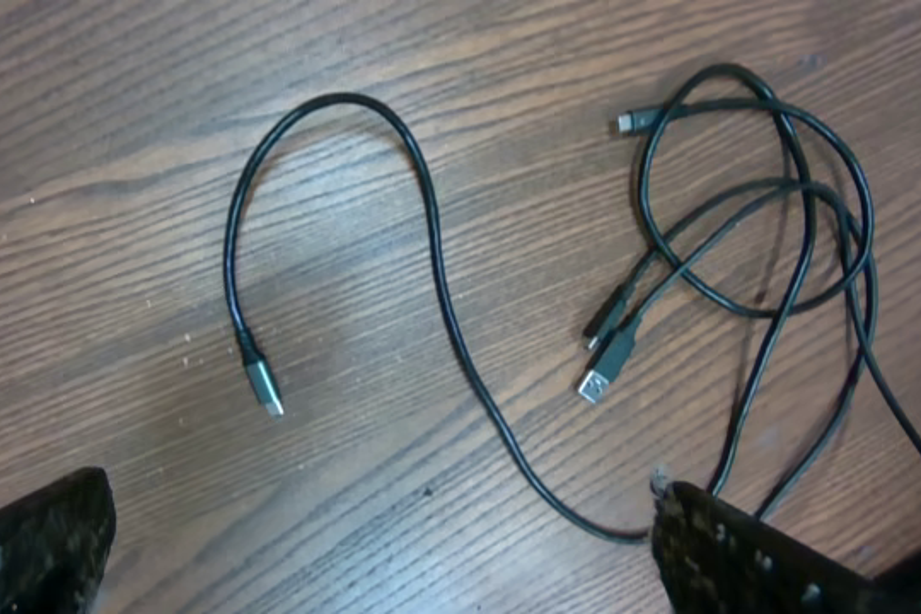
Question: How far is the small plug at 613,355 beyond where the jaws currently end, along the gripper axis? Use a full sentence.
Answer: The forward offset of the small plug at 613,355 from the gripper's fingertips along the gripper's axis is 6.7 in.

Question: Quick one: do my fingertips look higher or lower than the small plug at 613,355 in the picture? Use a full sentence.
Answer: In the picture, the fingertips appear lower than the small plug at 613,355.

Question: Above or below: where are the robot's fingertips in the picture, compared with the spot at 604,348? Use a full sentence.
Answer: In the picture, the robot's fingertips are below the spot at 604,348.

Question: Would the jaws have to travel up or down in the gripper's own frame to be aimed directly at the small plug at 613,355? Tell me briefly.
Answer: The gripper should go down.

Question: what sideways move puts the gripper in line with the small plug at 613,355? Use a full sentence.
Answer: The lateral shift required before the jaws line up with the small plug at 613,355 is 4.4 in to the right.

